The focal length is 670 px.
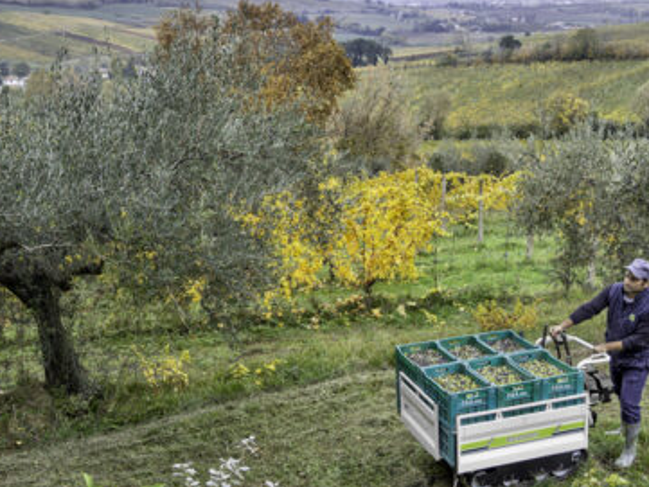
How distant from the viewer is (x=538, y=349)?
800cm

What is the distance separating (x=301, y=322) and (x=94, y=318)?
14.9 ft

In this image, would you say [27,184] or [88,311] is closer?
[27,184]

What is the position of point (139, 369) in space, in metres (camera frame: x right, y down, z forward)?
(-3.14, 2.14, 11.52)

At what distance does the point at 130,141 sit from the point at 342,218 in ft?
22.7

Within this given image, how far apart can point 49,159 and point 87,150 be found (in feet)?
2.18

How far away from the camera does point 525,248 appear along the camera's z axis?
25.9m

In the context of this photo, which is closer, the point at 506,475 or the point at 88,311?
the point at 506,475

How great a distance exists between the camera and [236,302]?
9.38m

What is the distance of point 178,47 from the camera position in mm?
11165

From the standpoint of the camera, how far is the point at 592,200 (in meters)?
13.8

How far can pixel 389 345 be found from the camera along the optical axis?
41.9ft

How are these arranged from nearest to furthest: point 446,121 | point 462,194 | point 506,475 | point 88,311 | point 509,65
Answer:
point 506,475, point 88,311, point 462,194, point 446,121, point 509,65

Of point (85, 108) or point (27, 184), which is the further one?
point (85, 108)

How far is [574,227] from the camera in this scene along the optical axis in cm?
1505

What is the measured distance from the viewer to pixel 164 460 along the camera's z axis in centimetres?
866

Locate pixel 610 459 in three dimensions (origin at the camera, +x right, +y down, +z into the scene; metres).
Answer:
(3.49, 2.64, 8.02)

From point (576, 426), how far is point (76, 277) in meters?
7.41

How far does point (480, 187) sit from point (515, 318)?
635 inches

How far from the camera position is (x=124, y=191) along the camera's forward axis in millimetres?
8716

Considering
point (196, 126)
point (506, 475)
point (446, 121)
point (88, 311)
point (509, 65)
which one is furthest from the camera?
point (509, 65)

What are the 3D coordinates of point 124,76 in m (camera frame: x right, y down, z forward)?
(-3.32, -2.79, 11.29)

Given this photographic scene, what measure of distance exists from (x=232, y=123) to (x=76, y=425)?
508 centimetres
